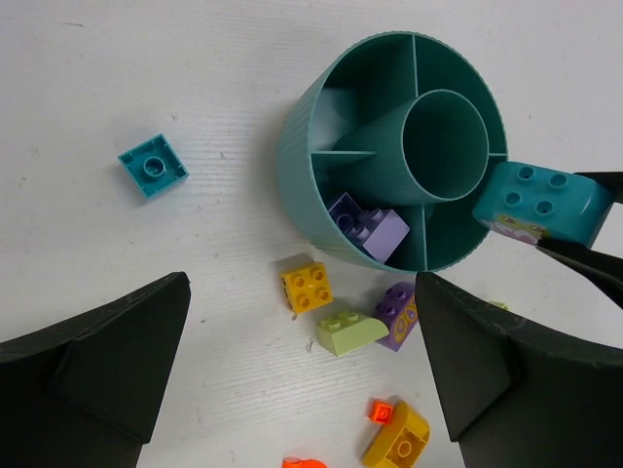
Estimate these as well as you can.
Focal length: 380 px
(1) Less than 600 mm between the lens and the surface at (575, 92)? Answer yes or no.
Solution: Yes
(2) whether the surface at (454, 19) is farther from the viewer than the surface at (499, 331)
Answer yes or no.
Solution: Yes
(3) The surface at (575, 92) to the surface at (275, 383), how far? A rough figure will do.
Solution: 450 mm
